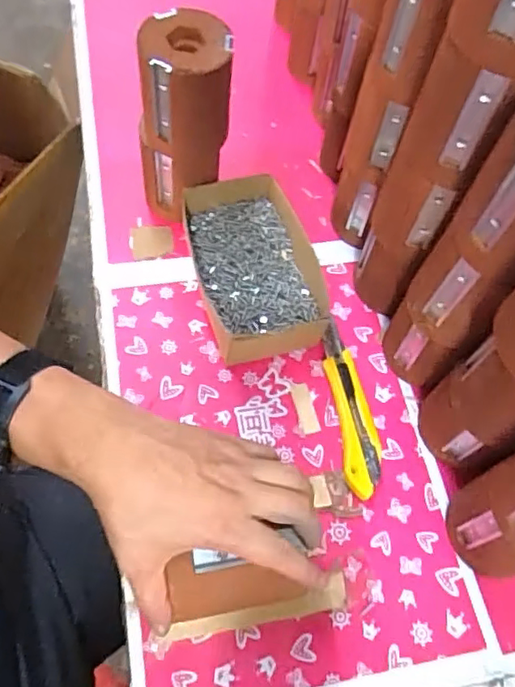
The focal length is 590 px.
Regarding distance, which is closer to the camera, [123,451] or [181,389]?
[123,451]

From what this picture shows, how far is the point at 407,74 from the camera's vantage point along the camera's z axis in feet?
1.430

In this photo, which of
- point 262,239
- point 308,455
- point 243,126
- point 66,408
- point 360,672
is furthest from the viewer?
point 243,126

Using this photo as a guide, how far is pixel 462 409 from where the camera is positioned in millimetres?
461

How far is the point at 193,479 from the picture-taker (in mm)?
380

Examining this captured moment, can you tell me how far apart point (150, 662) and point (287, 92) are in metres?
0.636

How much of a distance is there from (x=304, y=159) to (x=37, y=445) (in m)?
0.468

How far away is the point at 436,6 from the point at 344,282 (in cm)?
28.1

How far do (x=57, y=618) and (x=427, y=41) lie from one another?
52.3 cm

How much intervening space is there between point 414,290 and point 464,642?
0.918 feet

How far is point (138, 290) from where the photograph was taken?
587 mm

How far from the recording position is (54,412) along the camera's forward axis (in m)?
0.361

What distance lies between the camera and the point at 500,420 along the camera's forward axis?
1.387ft

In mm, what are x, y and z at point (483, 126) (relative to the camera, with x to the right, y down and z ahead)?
(144, -139, 375)

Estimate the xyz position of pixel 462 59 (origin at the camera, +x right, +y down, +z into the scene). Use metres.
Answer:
(0.122, -0.170, 0.348)

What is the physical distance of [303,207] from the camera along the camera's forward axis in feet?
2.167

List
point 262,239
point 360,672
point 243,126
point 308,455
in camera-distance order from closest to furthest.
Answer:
point 360,672
point 308,455
point 262,239
point 243,126

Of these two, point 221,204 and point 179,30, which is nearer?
point 179,30

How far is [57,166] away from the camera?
0.832 metres

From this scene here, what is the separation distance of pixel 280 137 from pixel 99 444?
1.552ft

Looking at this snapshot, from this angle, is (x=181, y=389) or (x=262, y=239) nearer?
(x=181, y=389)

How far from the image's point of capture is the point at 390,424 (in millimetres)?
555

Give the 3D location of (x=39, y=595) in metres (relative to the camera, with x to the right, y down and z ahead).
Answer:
(-0.177, 0.203, 0.481)
